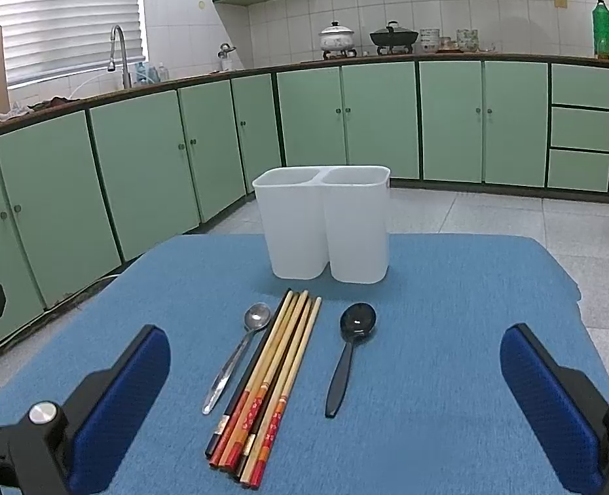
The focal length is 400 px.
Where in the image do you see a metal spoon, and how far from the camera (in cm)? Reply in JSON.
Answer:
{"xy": [239, 353], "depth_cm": 37.5}

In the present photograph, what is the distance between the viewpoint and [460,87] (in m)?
1.904

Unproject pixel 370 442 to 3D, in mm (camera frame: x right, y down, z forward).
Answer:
(45, 144, 266)

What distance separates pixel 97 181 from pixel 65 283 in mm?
434

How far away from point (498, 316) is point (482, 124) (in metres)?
1.882

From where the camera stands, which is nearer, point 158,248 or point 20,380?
point 20,380

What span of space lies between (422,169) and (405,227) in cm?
59.2

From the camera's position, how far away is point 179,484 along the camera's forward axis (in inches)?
9.66

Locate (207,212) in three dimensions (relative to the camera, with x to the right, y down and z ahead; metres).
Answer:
(-0.505, -0.178, 2.050)

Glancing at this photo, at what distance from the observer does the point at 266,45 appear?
2.895m

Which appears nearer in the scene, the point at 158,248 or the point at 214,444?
the point at 214,444

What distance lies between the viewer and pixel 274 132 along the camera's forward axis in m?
2.535

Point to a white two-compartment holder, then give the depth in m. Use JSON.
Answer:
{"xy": [323, 222], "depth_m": 0.454}

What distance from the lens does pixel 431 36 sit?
1972mm

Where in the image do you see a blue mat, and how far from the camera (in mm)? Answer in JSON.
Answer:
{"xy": [400, 445], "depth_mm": 259}

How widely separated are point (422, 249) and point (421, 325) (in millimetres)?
169

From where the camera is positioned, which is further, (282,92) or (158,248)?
(282,92)

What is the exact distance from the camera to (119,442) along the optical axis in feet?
0.265

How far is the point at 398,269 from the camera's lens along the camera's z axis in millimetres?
487

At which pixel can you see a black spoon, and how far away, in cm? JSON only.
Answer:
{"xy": [349, 353], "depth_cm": 35.2}

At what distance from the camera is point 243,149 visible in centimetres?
226.8
